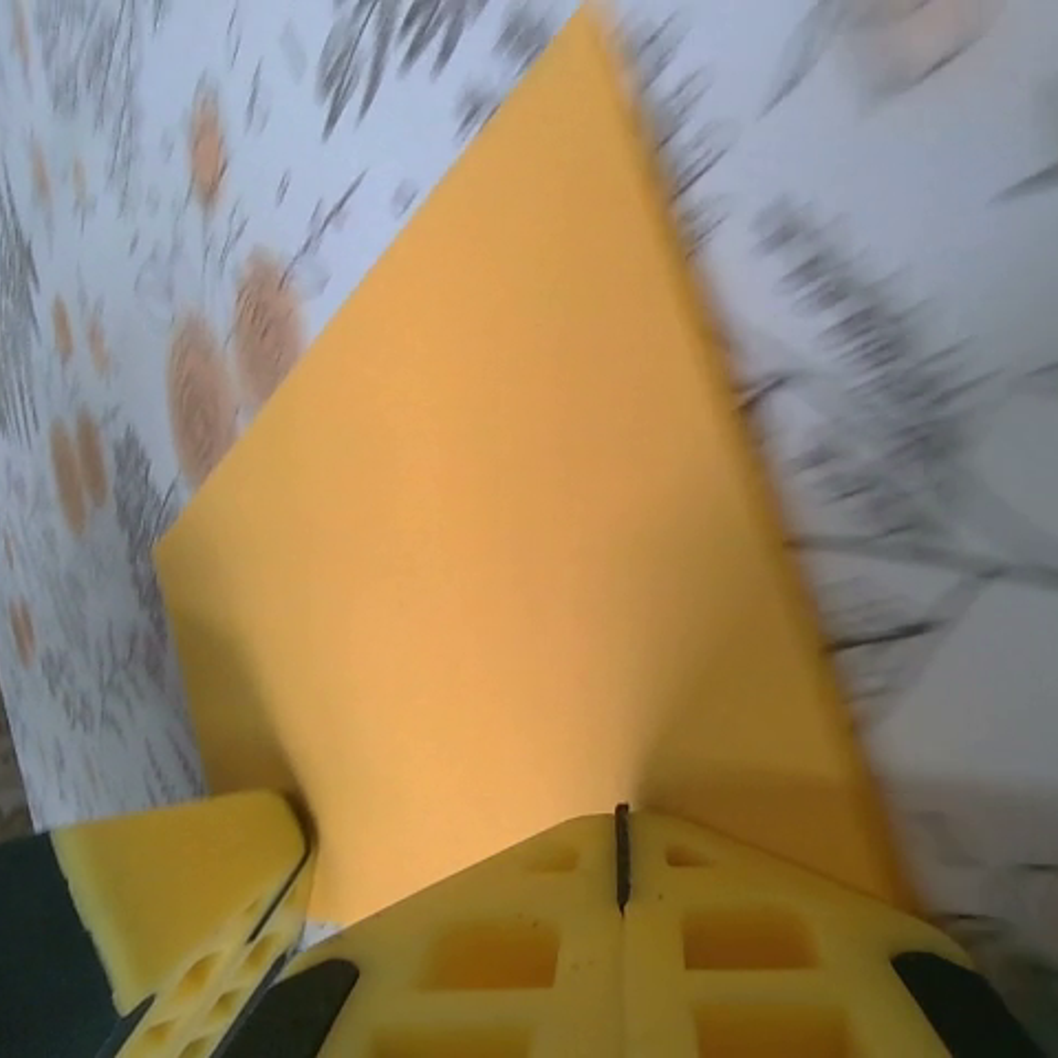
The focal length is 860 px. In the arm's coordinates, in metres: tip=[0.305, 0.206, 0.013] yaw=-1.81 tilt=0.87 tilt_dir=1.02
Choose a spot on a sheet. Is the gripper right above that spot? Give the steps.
Sheet: at (497, 596)
Spot straight below the gripper: (642, 846)
Gap right in the image ≈ -0.025 m
Gap up in the image ≈ 0.025 m
Image right, in the arm's axes = (cos(yaw), sin(yaw)) = (cos(-1.81), sin(-1.81)) = (-0.237, -0.972)
Image up, in the arm's axes = (-sin(yaw), cos(yaw)) = (0.972, -0.237)
Move = gap right × image right + gap up × image up = -0.025 × (-0.237, -0.972) + 0.025 × (0.972, -0.237) = (0.030, 0.018) m
Target = tip + move = (0.305, 0.206) + (0.030, 0.018) = (0.335, 0.224) m
Length of the move = √(0.030² + 0.018²) = 0.035 m
Lined up (within 0.02 m)? 0.035 ≥ 0.02, so no
